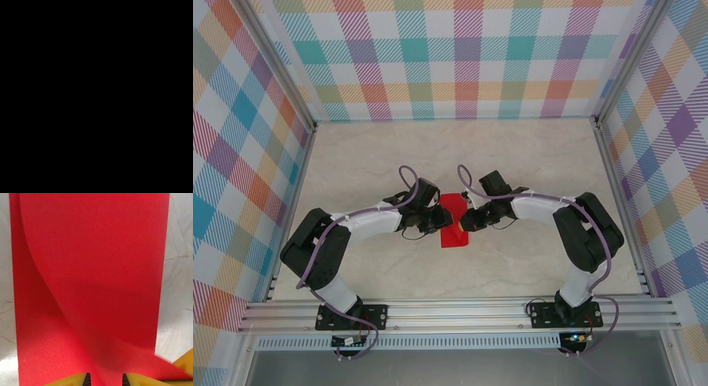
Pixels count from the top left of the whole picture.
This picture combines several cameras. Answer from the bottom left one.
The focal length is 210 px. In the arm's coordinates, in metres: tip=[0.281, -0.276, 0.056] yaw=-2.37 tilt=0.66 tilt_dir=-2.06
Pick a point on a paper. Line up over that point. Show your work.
Paper: at (92, 271)
Spot straight below the gripper: (66, 350)
Offset right in the picture: about 0.017 m
Offset up in the picture: about 0.045 m
Picture right, in the arm's axes = (cos(yaw), sin(yaw)) = (cos(-2.37), sin(-2.37)) = (-0.717, -0.697)
Picture up, in the arm's axes = (-sin(yaw), cos(yaw)) = (0.697, -0.717)
Move = offset right * picture right + offset up * picture up = 0.017 * (-0.717, -0.697) + 0.045 * (0.697, -0.717) = (0.019, -0.044) m
Goal = tip + move = (0.281, -0.276) + (0.019, -0.044) = (0.300, -0.320) m
Length of the move = sqrt(0.019^2 + (-0.044)^2) = 0.048 m
Already lined up (within 0.02 m)? 0.048 >= 0.02, so no
